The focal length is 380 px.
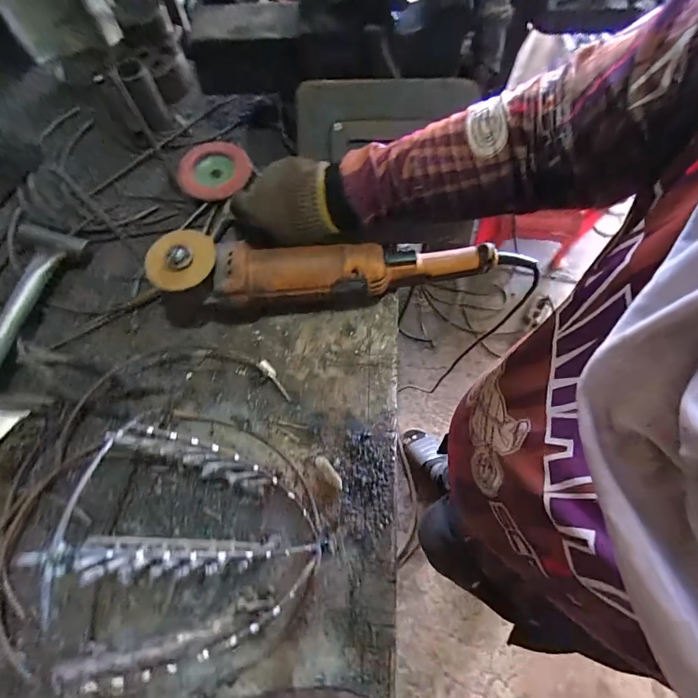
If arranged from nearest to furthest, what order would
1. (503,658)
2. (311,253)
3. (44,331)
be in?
(311,253) → (44,331) → (503,658)

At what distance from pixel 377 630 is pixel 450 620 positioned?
0.955 metres

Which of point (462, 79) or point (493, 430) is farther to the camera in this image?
point (462, 79)

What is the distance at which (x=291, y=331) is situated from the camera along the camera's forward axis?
0.460 meters

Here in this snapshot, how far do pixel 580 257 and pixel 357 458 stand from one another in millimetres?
1461

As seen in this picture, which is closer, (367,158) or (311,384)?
(367,158)

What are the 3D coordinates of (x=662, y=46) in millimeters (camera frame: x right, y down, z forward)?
(186, -179, 225)

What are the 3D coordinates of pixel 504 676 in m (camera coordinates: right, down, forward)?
(0.431, 0.907, 1.049)

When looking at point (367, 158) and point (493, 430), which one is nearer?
point (493, 430)

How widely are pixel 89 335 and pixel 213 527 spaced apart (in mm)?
276

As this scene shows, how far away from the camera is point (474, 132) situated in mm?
324

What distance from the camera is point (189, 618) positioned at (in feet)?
1.133

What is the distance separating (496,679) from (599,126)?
52.90 inches

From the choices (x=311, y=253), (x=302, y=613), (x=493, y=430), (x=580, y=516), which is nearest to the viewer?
(x=580, y=516)

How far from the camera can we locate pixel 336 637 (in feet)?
1.109

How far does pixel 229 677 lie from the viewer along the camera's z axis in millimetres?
331

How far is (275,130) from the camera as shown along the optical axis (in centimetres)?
56.8

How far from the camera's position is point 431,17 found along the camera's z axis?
16.29 inches

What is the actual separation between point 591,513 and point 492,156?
282 millimetres

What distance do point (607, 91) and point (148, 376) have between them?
1.598 ft

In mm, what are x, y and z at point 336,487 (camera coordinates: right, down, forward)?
(-13, 142, 388)

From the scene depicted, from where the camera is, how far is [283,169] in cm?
41.3

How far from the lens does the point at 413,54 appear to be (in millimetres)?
468
